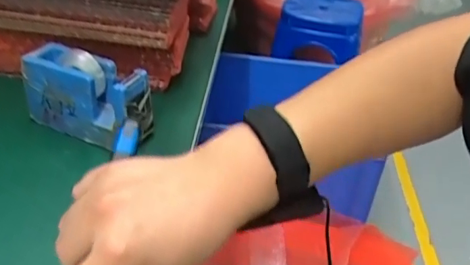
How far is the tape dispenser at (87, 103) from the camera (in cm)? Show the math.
Endpoints: (22, 76), (152, 117)
Real size ≈ 14.5 cm
Size in the image = √((152 − 22)² + (117 − 76)²) = 136 px
Focal length ≈ 490 px
Depth = focal length × real size ÷ size in the image = 490 × 14.5 ÷ 136 = 52.2 cm
